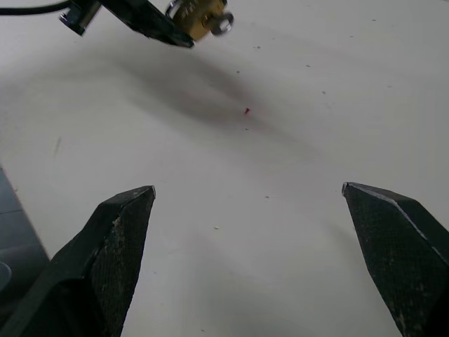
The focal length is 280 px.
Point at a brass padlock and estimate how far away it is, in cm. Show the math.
Position in the image: (198, 17)
Edge pixels: (172, 20), (233, 20)
Apparent span = 233 - 172 = 61 px
True span ≈ 3.9 cm
Distance = focal length · true span / apparent span = 280 · 3.9 / 61 = 17.9 cm
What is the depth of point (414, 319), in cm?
6.4
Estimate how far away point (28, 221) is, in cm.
18.3
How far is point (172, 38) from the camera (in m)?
0.179
